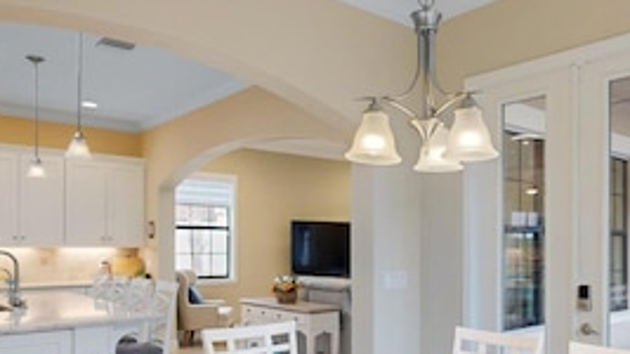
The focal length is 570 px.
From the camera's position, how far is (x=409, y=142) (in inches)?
152

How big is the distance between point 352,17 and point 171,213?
15.1ft

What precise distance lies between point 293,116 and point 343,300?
6.10 ft

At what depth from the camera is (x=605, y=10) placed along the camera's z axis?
2.89m

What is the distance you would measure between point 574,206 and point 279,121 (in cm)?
294

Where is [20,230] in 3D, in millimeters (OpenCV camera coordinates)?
(-3178, 663, 7081)

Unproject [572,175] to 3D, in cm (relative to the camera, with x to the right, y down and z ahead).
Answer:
(146, -1, 301)

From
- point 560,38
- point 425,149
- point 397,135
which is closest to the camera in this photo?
point 425,149

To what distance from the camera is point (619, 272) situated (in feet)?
9.22

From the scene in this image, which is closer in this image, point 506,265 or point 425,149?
point 425,149

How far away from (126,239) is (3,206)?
1303 mm

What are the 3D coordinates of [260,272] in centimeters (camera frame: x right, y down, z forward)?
(-71, 146, 864)

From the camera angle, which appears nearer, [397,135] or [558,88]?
[558,88]

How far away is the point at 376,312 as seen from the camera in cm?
366

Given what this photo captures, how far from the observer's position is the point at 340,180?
9227 mm

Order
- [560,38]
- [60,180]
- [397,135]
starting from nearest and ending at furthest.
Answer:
[560,38] < [397,135] < [60,180]

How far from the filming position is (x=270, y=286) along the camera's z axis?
871 cm

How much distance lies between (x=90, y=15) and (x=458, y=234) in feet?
7.58

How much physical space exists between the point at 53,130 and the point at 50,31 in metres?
2.98

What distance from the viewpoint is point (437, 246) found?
12.3 feet

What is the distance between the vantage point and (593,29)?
2935mm

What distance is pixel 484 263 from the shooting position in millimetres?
3500
